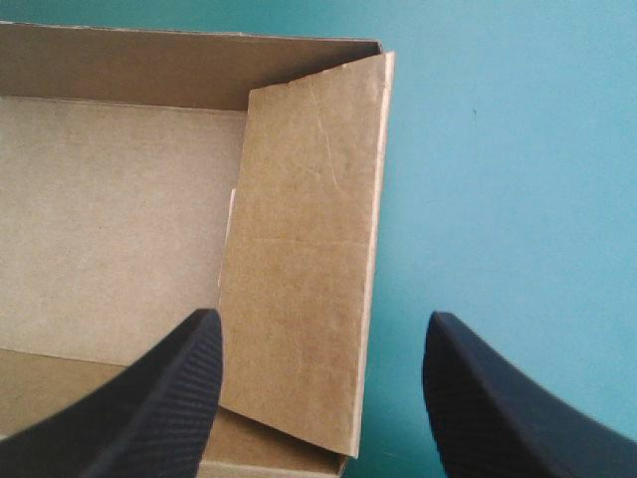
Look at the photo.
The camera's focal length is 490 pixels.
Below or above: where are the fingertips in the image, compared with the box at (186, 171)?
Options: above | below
below
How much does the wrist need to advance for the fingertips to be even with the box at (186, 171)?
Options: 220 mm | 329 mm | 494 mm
220 mm
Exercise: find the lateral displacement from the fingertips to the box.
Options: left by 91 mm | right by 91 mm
left by 91 mm
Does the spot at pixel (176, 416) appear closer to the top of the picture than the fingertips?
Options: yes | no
no
